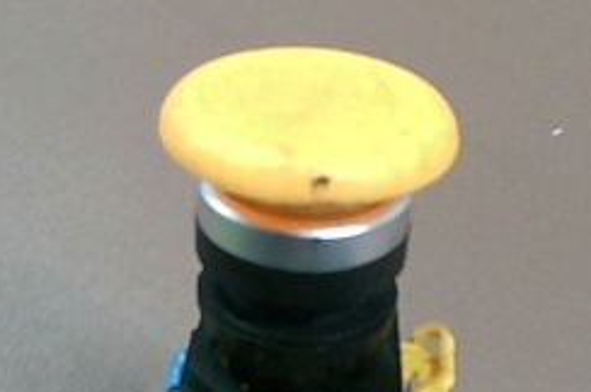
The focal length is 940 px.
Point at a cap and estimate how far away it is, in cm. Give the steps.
Pixel: (308, 127)
Opposite edges: (158, 133), (458, 133)
Apparent size = 458 - 158 = 300 px
True size ≈ 3.7 cm
Depth = focal length · true size / apparent size = 940 · 3.7 / 300 = 11.6 cm
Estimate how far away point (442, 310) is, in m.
0.251
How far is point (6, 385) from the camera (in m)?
0.237
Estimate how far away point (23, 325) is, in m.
0.247
